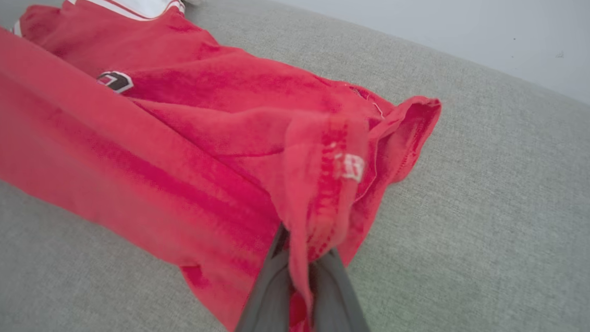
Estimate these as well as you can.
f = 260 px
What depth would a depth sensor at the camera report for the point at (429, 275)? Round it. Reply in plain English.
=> The point at (429, 275) has a depth from the camera of 16 cm.
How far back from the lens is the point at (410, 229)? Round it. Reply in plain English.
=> The distance between the camera and the point at (410, 229) comes out to 17 cm.
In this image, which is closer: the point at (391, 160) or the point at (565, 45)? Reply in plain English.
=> Of the point at (391, 160) and the point at (565, 45), the shallower in depth is the point at (391, 160).
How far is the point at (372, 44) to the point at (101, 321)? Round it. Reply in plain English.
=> The real-world distance between the point at (372, 44) and the point at (101, 321) is approximately 31 cm.
